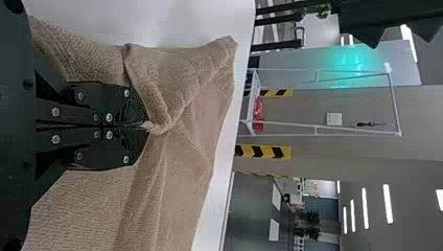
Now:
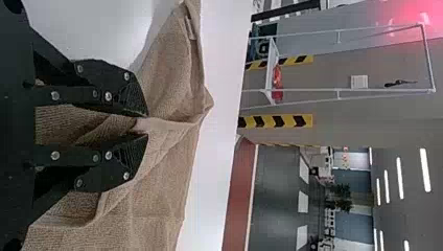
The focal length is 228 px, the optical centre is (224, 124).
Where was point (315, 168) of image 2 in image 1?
[286, 195]
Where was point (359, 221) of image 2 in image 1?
[326, 249]
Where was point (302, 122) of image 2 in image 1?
[280, 154]
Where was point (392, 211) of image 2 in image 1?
[357, 240]
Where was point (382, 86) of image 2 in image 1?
[355, 125]
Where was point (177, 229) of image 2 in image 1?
out of view
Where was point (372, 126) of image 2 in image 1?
[345, 162]
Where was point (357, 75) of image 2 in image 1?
[333, 113]
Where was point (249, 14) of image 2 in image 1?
[247, 62]
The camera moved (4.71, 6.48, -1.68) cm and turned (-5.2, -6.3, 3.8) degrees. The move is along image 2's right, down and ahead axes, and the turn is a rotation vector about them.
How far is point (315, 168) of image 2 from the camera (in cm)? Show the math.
Same point in image 1: (286, 195)
Lens distortion: small
Without the rotation = (286, 195) rotated by (5.2, 6.3, -3.8) degrees = (316, 170)
Parallax in y = 170 - 168 = 2 px, too small to triangulate
Estimated depth ≈ 836.0 cm
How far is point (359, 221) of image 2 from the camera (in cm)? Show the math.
Same point in image 1: (326, 249)
Lens distortion: small
Without the rotation = (326, 249) rotated by (5.2, 6.3, -3.8) degrees = (360, 222)
Parallax in x = 360 - 359 = 1 px, too small to triangulate
Estimated depth ≈ 1176.7 cm
